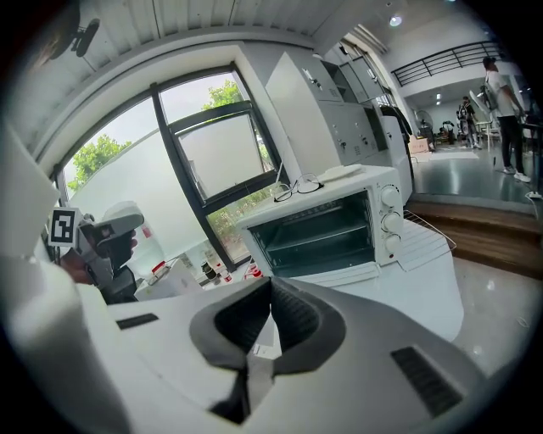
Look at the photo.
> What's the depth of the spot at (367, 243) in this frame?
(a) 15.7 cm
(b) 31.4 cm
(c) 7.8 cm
b
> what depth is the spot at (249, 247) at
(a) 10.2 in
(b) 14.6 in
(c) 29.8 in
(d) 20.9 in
b
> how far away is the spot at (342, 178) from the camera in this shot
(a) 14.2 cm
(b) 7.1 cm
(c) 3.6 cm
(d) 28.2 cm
d
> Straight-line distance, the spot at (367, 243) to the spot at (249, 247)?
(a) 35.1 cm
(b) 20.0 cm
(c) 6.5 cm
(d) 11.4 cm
a
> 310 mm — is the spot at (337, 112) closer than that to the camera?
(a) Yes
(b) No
b
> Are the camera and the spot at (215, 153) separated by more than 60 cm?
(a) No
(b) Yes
b
